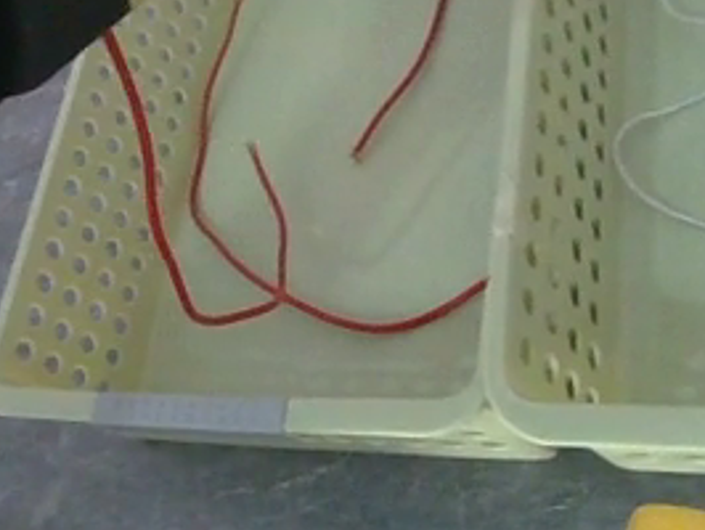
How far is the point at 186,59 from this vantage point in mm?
501

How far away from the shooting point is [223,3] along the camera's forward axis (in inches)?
20.73

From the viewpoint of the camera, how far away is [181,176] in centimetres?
49.1

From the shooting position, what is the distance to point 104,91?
454 mm

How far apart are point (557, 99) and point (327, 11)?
189 mm

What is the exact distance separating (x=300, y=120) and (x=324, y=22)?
55 millimetres

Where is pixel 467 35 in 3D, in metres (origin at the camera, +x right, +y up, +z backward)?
(0.049, 0.099, -0.448)

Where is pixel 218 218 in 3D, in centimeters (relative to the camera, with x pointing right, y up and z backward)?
(-6.3, 2.2, -47.8)

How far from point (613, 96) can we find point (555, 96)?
2.19 inches

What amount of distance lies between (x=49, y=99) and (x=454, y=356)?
32.4cm

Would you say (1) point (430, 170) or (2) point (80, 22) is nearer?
(2) point (80, 22)

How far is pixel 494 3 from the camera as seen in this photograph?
0.449 m

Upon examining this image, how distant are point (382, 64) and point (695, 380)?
19.9 centimetres

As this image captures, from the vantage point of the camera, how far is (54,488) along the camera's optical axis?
1.523 feet

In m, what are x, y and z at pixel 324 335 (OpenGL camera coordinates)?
(-0.012, -0.027, -0.422)

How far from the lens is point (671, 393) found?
0.345 meters

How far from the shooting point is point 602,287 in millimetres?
355

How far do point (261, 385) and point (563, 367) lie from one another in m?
0.147

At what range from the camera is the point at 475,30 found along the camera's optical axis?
447 mm
